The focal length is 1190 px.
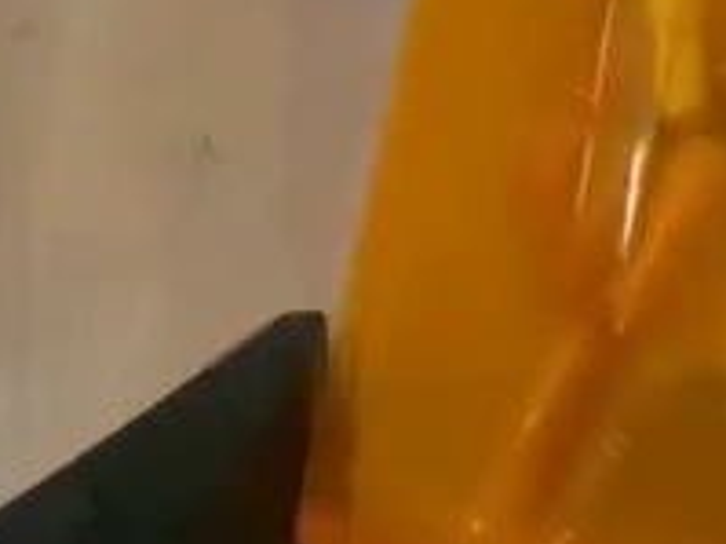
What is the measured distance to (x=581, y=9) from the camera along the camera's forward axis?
0.288 feet

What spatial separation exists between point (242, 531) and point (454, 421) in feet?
0.056

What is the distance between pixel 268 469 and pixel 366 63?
0.051 meters

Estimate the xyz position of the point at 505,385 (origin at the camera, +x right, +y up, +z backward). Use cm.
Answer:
(1.0, -0.8, -8.6)

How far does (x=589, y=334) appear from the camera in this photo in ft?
0.279

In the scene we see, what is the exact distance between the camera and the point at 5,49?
4.99 inches

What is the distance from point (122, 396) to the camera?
11.7cm

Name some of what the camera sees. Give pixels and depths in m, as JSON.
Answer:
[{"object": "orange vial", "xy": [632, 188], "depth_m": 0.085}]

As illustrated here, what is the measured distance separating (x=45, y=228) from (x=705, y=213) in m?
0.068

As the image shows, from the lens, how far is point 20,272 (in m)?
0.121

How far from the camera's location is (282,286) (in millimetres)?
117

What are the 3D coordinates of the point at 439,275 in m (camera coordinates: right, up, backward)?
(0.006, 0.000, -0.088)

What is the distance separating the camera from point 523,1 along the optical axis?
8.9 centimetres

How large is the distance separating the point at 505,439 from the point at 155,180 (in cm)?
5.2

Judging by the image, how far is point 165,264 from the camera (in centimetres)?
11.9
